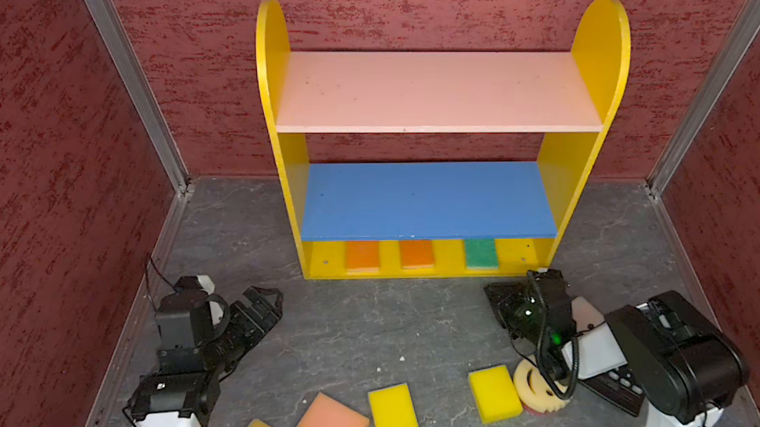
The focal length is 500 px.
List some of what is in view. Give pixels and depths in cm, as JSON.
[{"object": "salmon orange sponge", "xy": [329, 424], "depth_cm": 84.2}, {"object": "green scrub sponge", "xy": [480, 253], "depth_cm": 107.6}, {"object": "yellow shelf unit pink blue", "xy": [355, 221], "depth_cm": 93.6}]
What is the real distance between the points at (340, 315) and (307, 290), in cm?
9.7
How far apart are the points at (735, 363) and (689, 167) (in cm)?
77.3
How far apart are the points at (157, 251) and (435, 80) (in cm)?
76.2
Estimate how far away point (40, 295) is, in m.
0.777
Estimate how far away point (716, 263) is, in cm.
106.4
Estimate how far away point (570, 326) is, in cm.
80.6
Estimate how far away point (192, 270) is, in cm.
106.4
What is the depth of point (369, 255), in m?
1.074
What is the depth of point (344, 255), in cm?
107.7
